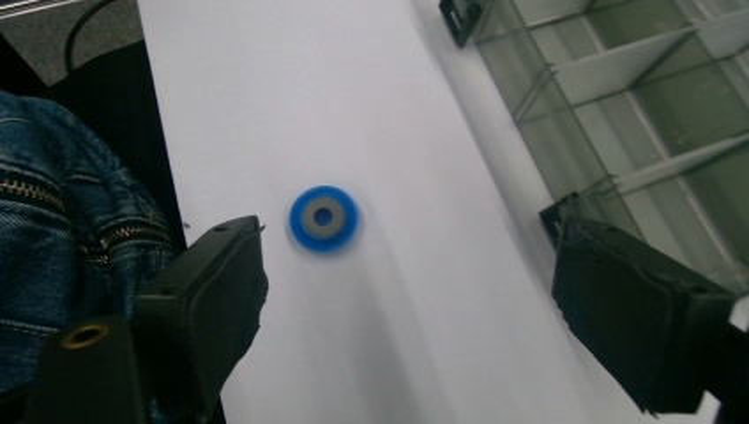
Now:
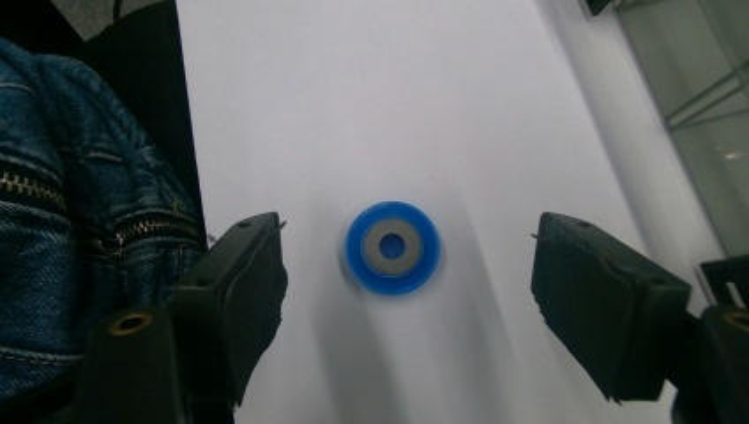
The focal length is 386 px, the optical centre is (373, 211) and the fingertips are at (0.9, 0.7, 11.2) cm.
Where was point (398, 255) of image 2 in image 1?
[327, 223]
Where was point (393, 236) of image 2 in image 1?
[324, 210]
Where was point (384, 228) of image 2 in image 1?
[317, 204]
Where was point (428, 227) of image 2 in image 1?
[348, 201]
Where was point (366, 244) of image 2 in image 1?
[304, 216]
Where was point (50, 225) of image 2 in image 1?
[56, 223]
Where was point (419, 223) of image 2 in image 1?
[342, 199]
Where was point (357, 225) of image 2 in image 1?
[298, 203]
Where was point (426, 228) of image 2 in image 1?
[347, 203]
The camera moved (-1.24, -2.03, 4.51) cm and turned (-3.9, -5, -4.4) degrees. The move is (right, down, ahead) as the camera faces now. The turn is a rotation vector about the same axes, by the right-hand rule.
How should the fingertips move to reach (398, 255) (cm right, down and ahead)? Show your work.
Same point in image 1: (327, 223)
Lens distortion: small
Corrected for the turn = (327, 223) rotated by (3.9, 5, 4.4) degrees = (361, 194)
Parallax in y = 194 − 255 = -61 px
Pixels from centre = 194 − 211 = -17 px
Depth = (focal length × move down − pixels from centre × move ahead) / parallax = (386 × (-2.03) − (-17) × 4.51) / (-61) = (-783.58 − (-76.67)) / (-61) = -706.91 / (-61) = 11.6 cm
Right of the camera = (x − centre x) × depth / focal length = (398 − 373) × 11.6 / 386 = 0.8 cm
Down from the camera = (y − centre y) × depth / focal length = (255 − 211) × 11.6 / 386 = 1.3 cm
Offset = (right, down, depth) − fingertips = (0.8, 1.3, 11.6) − (0.9, 0.7, 11.2) = (-0.1, 0.6, 0.4) cm
Between the fingers? yes
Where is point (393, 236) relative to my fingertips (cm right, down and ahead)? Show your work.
Same point in image 1: (324, 210)
Lens distortion: small
Corrected for the turn = (324, 210) rotated by (3.9, 5, 4.4) degrees = (359, 181)
Parallax in y = 181 − 236 = -55 px
Pixels from centre = 181 − 211 = -30 px
Depth = (focal length × move down − pixels from centre × move ahead) / parallax = (386 × (-2.03) − (-30) × 4.51) / (-55) = (-783.58 − (-135.3)) / (-55) = -648.28 / (-55) = 11.8 cm
Right of the camera = (x − centre x) × depth / focal length = (393 − 373) × 11.8 / 386 = 0.6 cm
Down from the camera = (y − centre y) × depth / focal length = (236 − 211) × 11.8 / 386 = 0.8 cm
Offset = (right, down, depth) − fingertips = (0.6, 0.8, 11.8) − (0.9, 0.7, 11.2) = (-0.3, 0.1, 0.6) cm
Between the fingers? maybe
